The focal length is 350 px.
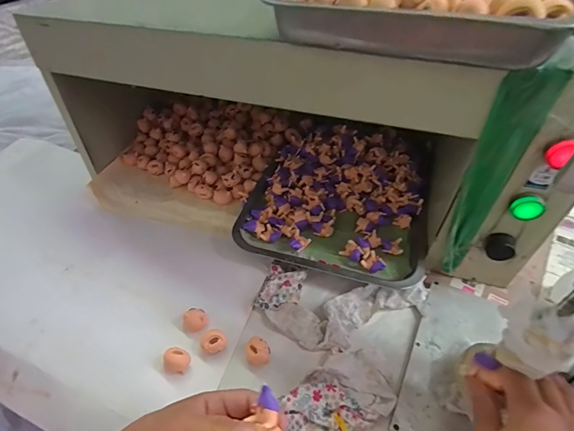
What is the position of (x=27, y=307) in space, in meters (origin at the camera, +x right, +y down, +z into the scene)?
(-0.352, 0.124, 0.441)

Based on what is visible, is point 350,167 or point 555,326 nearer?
point 555,326

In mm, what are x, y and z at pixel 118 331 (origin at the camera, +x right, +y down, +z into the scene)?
(-218, 149, 431)

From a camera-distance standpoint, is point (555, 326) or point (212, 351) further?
point (212, 351)

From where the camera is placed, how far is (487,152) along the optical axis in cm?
35.8

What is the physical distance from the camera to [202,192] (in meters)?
0.564

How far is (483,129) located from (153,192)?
0.478 m

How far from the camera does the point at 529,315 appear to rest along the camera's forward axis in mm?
271

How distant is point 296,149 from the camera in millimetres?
613

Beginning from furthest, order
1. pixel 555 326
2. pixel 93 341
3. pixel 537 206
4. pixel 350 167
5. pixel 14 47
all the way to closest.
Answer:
1. pixel 14 47
2. pixel 350 167
3. pixel 93 341
4. pixel 537 206
5. pixel 555 326

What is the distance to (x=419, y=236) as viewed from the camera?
1.669 feet

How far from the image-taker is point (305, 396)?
0.367 meters

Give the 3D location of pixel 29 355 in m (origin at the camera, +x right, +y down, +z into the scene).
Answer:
(-0.306, 0.167, 0.388)

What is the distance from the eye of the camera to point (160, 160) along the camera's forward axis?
0.619 metres

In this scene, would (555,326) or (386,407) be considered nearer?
(555,326)

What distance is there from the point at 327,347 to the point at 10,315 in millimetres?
417

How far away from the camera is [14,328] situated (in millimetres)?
412

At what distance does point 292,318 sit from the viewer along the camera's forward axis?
1.408 ft

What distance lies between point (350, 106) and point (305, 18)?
0.107m

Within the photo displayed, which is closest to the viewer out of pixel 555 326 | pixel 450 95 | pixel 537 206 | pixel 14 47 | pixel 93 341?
pixel 555 326

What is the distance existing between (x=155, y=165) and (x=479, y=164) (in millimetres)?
499

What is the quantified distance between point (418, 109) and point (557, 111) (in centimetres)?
11.0

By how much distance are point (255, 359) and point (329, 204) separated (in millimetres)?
254
